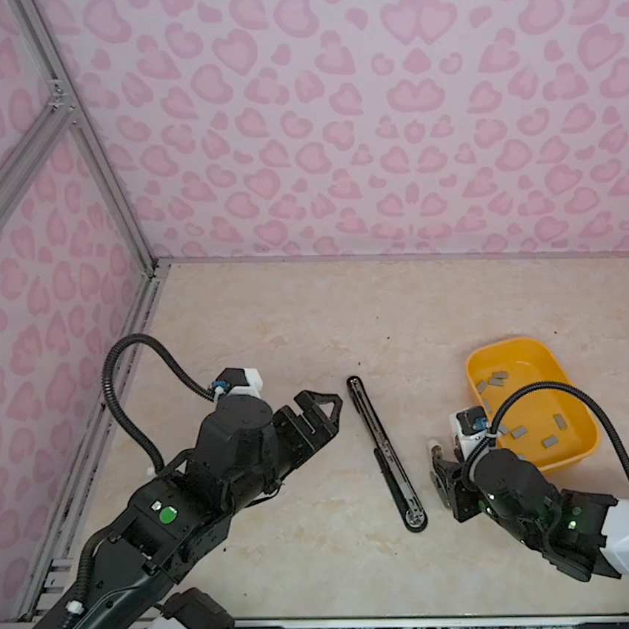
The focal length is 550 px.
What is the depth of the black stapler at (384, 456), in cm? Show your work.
Physical size: about 28.0 cm
Endpoints: (347, 382), (421, 530)
Apparent size = sqrt((421 - 347)^2 + (530 - 382)^2) = 165 px
Distance from the camera = focal length * physical size / apparent size = 550 * 28.0 / 165 = 93.3 cm
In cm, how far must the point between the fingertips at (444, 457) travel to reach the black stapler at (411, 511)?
10.4
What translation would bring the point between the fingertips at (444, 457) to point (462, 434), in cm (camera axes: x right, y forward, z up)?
1.3, -9.9, 5.8
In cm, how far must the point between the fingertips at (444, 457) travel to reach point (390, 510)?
13.3
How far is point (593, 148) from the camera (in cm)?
106.8
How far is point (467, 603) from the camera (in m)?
0.797
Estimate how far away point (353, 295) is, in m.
1.180
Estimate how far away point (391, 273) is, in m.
1.215
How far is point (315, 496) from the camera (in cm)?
89.7
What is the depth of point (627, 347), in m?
1.082
